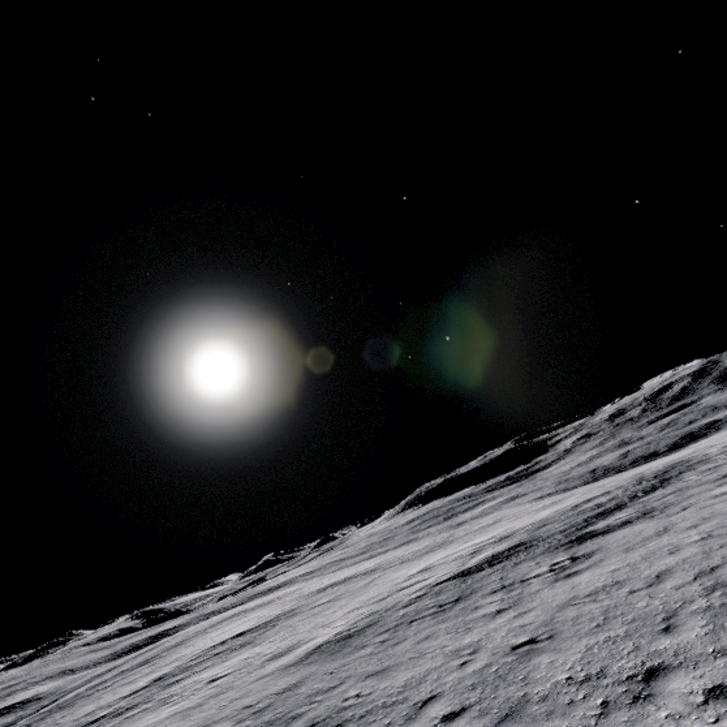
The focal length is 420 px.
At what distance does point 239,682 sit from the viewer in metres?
16.7

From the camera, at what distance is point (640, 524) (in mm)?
14454

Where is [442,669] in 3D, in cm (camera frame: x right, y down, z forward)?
(172, 686, 947)

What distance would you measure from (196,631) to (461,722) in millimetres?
55011

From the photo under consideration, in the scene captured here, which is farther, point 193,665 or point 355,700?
point 193,665

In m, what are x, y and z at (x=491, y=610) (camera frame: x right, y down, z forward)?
(3.58, 7.04, 12.04)

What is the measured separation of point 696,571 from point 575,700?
4.57 m

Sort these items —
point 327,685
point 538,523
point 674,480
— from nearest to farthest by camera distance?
point 327,685
point 674,480
point 538,523

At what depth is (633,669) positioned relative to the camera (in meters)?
6.58

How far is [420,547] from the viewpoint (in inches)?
1495

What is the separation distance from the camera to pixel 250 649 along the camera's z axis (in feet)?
75.0

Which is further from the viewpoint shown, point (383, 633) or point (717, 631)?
point (383, 633)

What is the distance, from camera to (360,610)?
20676 millimetres

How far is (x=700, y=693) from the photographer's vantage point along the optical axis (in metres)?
5.51

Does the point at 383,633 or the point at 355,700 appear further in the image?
the point at 383,633

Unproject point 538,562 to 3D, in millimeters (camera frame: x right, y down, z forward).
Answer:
(6149, 7116, 15157)

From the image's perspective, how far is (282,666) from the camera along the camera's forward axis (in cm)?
1619

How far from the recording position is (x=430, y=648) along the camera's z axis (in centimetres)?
1109

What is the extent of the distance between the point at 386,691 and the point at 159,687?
2190cm

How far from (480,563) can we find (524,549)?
7.36 ft

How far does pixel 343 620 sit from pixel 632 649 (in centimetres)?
1587

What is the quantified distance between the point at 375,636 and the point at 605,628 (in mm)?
8875

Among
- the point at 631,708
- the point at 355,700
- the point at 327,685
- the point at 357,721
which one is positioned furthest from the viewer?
the point at 327,685
